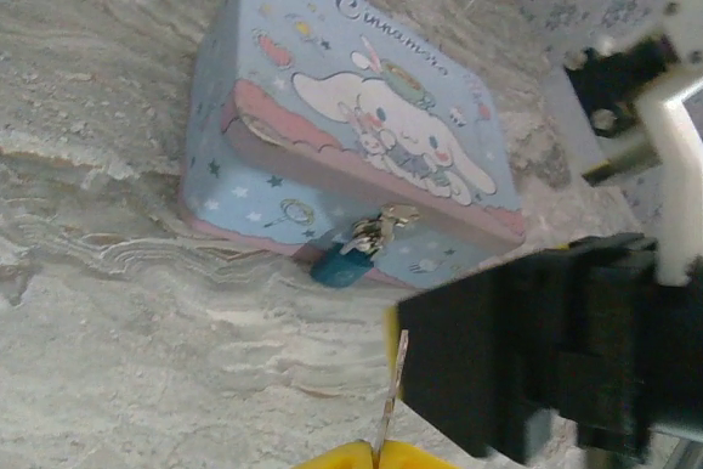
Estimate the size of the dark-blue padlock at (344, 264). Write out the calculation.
Physical size ≈ 2.8 cm
Opposite edges: (323, 284), (360, 250)
Size in the image = √((360 - 323)² + (284 - 250)²) = 50 px
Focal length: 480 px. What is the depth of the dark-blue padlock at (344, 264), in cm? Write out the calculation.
Distance = focal length · physical size / size in the image = 480 · 2.8 / 50 = 26.9 cm
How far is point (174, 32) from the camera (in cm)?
26.6
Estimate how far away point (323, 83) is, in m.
0.207
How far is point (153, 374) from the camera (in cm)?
18.8
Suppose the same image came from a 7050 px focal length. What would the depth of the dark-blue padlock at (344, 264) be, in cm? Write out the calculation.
Distance = focal length · physical size / size in the image = 7050 · 2.8 / 50 = 394.8 cm
